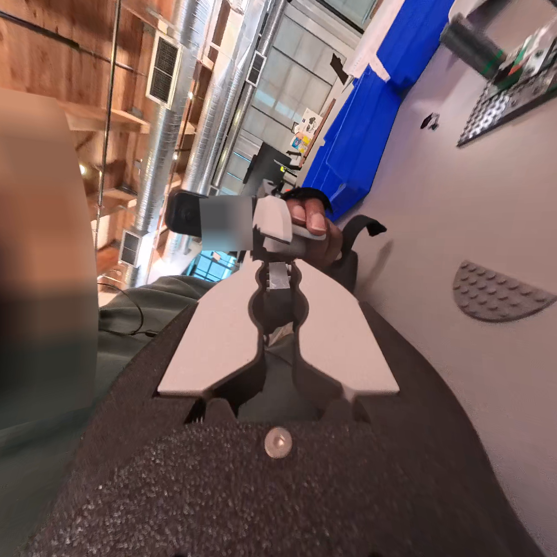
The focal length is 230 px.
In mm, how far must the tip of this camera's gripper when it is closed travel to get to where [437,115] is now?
366

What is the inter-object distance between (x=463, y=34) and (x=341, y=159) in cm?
20.1

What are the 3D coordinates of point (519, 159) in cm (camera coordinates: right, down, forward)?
(18.7, -9.2, 18.1)

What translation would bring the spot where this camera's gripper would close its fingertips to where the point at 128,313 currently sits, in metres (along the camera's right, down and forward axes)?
(-0.192, 0.053, 0.154)

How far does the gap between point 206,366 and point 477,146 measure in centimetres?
31.1

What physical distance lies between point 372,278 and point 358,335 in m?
0.237

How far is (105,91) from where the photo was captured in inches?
121.41

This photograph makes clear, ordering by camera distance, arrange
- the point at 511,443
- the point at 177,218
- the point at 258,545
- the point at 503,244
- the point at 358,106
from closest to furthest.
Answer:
the point at 258,545, the point at 511,443, the point at 503,244, the point at 177,218, the point at 358,106

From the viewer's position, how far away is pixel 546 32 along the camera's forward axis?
0.205 meters

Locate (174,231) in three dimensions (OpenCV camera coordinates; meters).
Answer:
(-0.107, -0.049, 0.241)

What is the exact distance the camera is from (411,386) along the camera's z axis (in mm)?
64

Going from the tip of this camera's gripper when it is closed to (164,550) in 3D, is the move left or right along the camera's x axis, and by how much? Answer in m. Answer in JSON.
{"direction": "left", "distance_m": 0.018}

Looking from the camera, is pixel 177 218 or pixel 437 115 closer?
pixel 177 218

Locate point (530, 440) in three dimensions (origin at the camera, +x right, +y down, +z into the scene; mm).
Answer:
(118, 76, 109)

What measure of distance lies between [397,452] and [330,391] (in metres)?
0.021

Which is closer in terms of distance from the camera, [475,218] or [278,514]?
[278,514]

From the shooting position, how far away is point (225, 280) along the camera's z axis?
4.21 inches

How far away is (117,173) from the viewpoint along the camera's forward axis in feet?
12.728

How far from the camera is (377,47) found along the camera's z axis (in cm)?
57.6

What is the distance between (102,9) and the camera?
257.0 centimetres

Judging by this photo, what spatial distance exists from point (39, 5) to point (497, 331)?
3.870 m

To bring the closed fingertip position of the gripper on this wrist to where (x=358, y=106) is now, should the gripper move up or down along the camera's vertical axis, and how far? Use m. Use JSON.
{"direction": "up", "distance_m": 0.326}

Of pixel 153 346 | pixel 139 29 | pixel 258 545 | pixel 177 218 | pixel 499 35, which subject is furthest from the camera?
pixel 139 29

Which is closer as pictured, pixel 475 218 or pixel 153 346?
pixel 153 346

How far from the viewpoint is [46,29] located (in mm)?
2110

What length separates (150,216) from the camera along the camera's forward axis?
13.107ft

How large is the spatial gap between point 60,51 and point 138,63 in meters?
1.293
